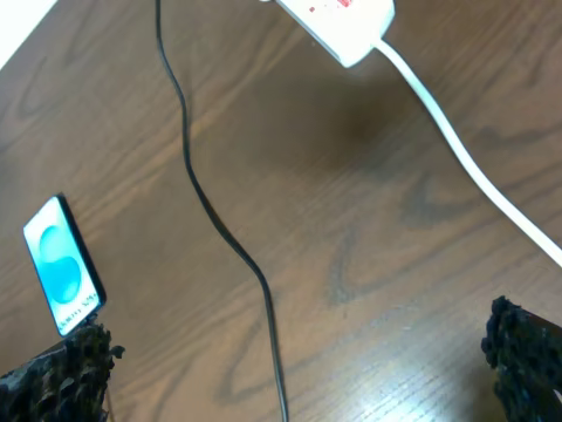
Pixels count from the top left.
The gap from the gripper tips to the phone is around 41.8 centimeters.
